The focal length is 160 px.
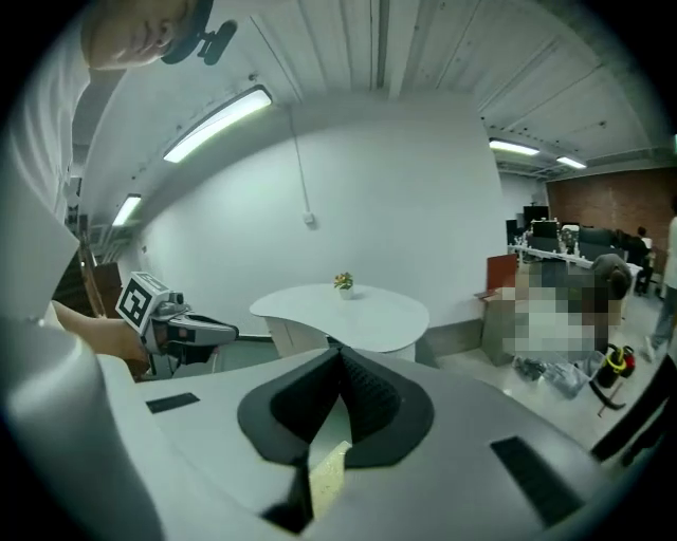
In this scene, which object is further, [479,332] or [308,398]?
[479,332]

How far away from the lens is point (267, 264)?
156.0 cm

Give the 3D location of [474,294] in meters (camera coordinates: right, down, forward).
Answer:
(1.354, 0.256, 1.320)

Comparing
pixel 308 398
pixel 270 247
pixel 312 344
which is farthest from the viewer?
pixel 270 247

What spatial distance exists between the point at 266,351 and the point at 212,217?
1.70 m

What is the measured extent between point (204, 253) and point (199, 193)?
761 millimetres

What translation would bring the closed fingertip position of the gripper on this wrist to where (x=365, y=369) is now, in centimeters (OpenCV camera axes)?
(2.1, 0.2, -2.8)

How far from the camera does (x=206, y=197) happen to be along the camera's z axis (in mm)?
1511

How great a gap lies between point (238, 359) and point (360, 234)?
6.208 ft

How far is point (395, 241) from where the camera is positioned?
133.8 cm

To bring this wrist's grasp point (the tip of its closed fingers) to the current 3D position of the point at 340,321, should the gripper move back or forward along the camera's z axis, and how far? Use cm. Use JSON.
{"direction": "forward", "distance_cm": 52.6}

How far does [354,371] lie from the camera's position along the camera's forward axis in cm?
8.7

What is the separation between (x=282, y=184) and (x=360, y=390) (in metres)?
1.65

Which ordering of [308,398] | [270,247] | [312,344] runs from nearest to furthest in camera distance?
[308,398]
[312,344]
[270,247]

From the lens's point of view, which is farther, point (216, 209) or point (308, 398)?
point (216, 209)

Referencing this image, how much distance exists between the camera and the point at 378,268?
1.41 metres

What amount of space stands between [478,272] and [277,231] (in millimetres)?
2001

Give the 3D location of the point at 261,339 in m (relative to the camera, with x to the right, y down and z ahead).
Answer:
(-0.970, 0.887, 1.792)

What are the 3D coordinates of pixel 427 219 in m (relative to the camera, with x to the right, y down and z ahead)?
(0.767, -0.431, 1.256)

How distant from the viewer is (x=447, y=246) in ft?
4.19

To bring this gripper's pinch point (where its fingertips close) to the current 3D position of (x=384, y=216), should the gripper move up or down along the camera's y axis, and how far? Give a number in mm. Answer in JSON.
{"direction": "up", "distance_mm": 505}

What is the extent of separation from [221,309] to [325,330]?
1985mm

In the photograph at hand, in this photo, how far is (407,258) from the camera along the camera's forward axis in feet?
4.43

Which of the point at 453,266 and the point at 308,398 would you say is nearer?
the point at 308,398

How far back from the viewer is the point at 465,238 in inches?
48.59

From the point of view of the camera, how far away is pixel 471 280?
4.270 feet

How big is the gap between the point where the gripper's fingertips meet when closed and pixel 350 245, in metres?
1.32
